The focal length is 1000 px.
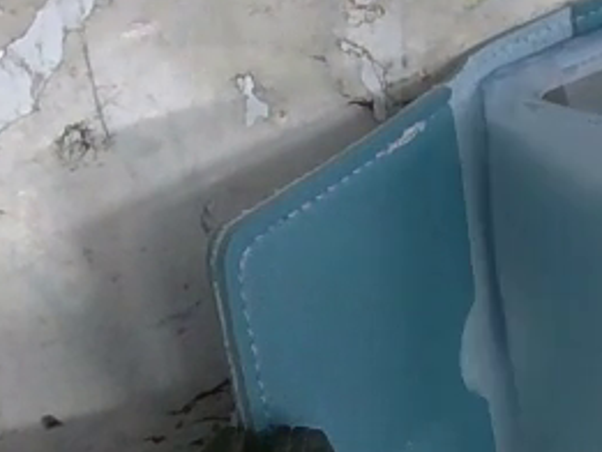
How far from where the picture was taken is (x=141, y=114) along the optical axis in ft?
0.497

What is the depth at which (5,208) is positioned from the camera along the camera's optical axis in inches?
5.60

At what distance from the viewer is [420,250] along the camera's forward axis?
173 millimetres

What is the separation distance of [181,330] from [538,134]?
0.224 feet

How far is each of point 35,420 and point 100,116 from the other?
0.047 metres

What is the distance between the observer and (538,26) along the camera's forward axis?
0.618ft

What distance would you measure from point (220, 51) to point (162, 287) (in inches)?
1.48

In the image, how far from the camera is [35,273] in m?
0.147

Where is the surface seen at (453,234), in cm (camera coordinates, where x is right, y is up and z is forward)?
(2.7, -0.2, 17.8)

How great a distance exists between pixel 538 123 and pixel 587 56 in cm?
2.6

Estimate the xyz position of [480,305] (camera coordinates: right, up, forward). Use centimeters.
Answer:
(3.4, -1.5, 18.7)

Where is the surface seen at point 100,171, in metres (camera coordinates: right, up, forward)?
(-0.030, 0.008, 0.149)

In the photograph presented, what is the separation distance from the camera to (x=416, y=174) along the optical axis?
0.171 metres

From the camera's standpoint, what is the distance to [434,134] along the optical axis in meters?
0.173

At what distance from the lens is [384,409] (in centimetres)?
17.2

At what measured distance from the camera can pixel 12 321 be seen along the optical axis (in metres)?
0.146

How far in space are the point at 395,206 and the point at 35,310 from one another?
0.199 ft
